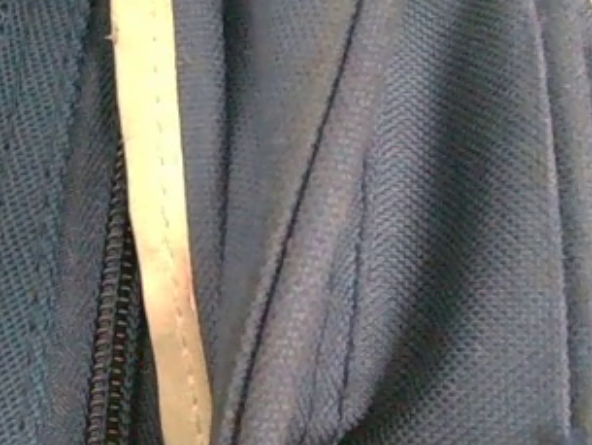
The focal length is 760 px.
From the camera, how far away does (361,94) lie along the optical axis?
0.086 meters

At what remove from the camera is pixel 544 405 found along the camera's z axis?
8.8cm

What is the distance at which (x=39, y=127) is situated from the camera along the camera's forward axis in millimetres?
98

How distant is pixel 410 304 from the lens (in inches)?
3.78

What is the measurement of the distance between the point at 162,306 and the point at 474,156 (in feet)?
0.141

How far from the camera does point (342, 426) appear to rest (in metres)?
0.092

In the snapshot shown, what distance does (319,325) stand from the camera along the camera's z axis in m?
0.085

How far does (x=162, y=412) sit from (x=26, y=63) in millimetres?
50

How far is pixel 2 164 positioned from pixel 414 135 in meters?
0.054

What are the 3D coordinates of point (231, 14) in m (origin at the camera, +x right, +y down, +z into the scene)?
(-0.008, -0.026, 0.095)

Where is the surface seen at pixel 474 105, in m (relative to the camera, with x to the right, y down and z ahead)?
(0.022, -0.015, 0.098)

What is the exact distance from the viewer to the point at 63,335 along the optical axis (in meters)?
0.093

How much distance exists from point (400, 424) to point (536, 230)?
0.092 feet

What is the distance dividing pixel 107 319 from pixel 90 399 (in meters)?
0.010

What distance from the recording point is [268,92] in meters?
0.089

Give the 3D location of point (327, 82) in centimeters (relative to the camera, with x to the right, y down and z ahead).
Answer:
(0.3, -1.6, 8.5)

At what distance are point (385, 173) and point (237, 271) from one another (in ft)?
0.080

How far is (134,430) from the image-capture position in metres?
0.093
